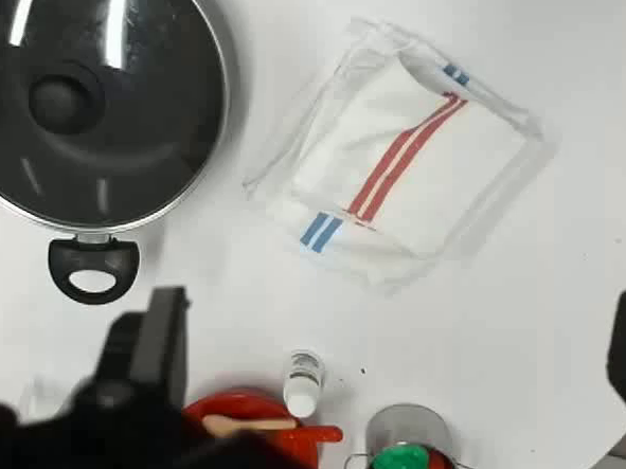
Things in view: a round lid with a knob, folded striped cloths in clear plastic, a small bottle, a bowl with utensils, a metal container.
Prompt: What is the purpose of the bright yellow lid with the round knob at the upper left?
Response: The lid at the upper left is black rather than yellow.

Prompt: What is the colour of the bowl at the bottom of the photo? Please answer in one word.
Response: Red

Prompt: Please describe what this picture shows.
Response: The picture shows a white surface viewed from above, holding a lidded round vessel, folded striped cloths in clear plastic, a small bottle, a bowl containing utensils and a metal container.

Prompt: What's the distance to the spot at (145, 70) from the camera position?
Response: Around 67.7 centimeters.

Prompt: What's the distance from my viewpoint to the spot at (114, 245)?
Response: Around 70.7 centimeters.

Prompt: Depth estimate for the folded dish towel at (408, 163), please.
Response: Around 68.7 centimeters.

